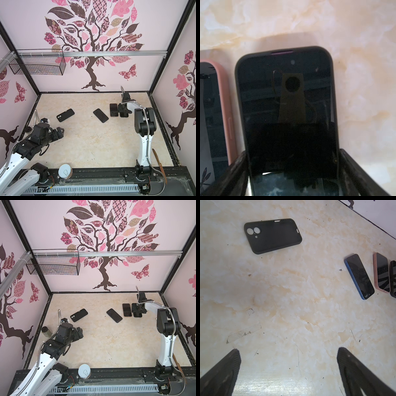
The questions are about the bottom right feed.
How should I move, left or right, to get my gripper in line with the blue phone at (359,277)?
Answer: Right, no doubt.
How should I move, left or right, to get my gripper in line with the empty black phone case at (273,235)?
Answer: Left, no doubt.
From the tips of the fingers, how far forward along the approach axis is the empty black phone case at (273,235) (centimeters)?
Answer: 26.5 cm in the pointing direction.
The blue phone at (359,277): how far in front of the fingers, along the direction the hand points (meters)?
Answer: About 0.293 m.
